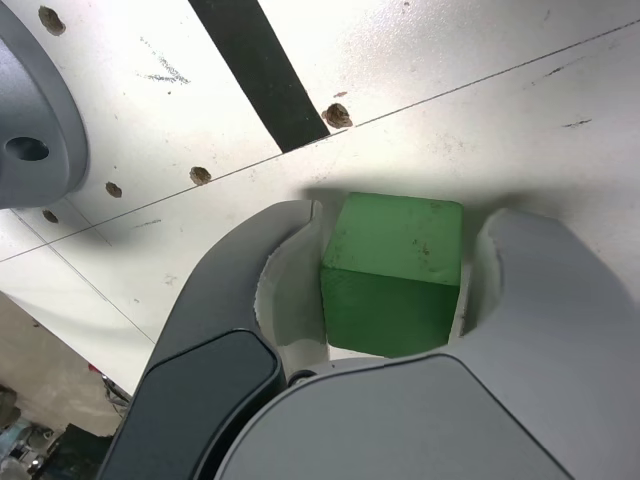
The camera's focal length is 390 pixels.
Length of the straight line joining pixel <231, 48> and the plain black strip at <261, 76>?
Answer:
12mm.
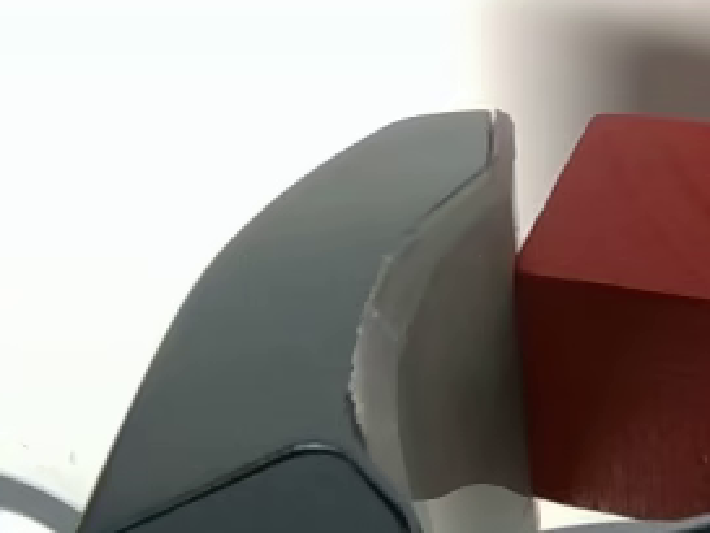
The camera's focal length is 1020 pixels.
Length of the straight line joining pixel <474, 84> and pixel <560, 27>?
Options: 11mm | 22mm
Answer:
22mm
